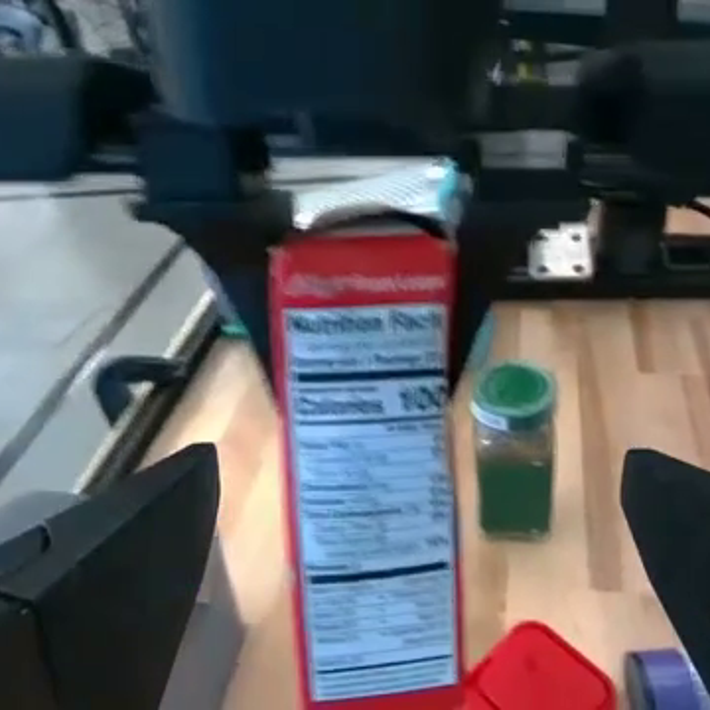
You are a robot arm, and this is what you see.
**Which side edge of the image, right or left, would the green-lidded jar reach first if pushed sideways along the shortest route out?**
Right

**If grasping right here misses the green-lidded jar, should the retry be further to the left or right in the camera view?**
Right

